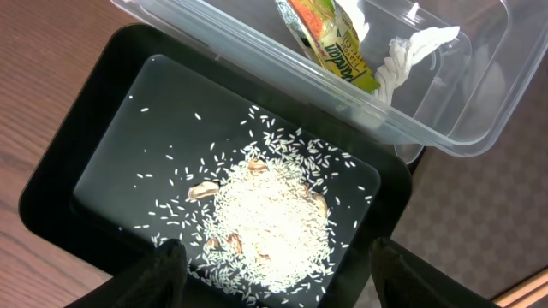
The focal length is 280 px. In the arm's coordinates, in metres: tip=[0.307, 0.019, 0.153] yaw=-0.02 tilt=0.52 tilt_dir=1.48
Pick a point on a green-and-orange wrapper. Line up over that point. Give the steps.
Green-and-orange wrapper: at (330, 43)
Going straight down, the gripper lands at: (268, 202)
Offset right in the picture ≈ 0.051 m
Offset up in the picture ≈ 0.139 m
Picture right, in the arm's axes = (cos(yaw), sin(yaw)) = (cos(-0.02), sin(-0.02)) = (1.000, -0.020)
Picture up, in the arm's axes = (-sin(yaw), cos(yaw)) = (0.020, 1.000)
Move = offset right × picture right + offset up × picture up = 0.051 × (1.000, -0.020) + 0.139 × (0.020, 1.000) = (0.054, 0.138) m
New position = tip + move = (0.307, 0.019) + (0.054, 0.138) = (0.361, 0.157) m
Distance to move = √(0.054² + 0.138²) = 0.148 m
Lined up already (within 0.02 m)? 0.148 ≥ 0.02, so no
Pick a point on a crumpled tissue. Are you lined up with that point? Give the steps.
Crumpled tissue: at (407, 51)
Going straight down, the gripper lands at: (268, 202)
Offset right in the picture ≈ 0.118 m
Offset up in the picture ≈ 0.132 m
Picture right, in the arm's axes = (cos(yaw), sin(yaw)) = (cos(-0.02), sin(-0.02)) = (1.000, -0.020)
Picture up, in the arm's axes = (-sin(yaw), cos(yaw)) = (0.020, 1.000)
Move = offset right × picture right + offset up × picture up = 0.118 × (1.000, -0.020) + 0.132 × (0.020, 1.000) = (0.121, 0.130) m
New position = tip + move = (0.307, 0.019) + (0.121, 0.130) = (0.428, 0.149) m
Distance to move = √(0.121² + 0.130²) = 0.178 m
Lined up (within 0.02 m)? 0.178 ≥ 0.02, so no
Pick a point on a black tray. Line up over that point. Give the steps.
Black tray: at (78, 145)
Going straight down, the gripper lands at: (268, 202)
Offset right in the picture ≈ -0.166 m
Offset up in the picture ≈ 0.049 m
Picture right, in the arm's axes = (cos(yaw), sin(yaw)) = (cos(-0.02), sin(-0.02)) = (1.000, -0.020)
Picture up, in the arm's axes = (-sin(yaw), cos(yaw)) = (0.020, 1.000)
Move = offset right × picture right + offset up × picture up = -0.166 × (1.000, -0.020) + 0.049 × (0.020, 1.000) = (-0.165, 0.052) m
New position = tip + move = (0.307, 0.019) + (-0.165, 0.052) = (0.142, 0.071) m
Distance to move = √((-0.165)² + 0.052²) = 0.173 m
Lined up already (within 0.02 m)? 0.173 ≥ 0.02, so no
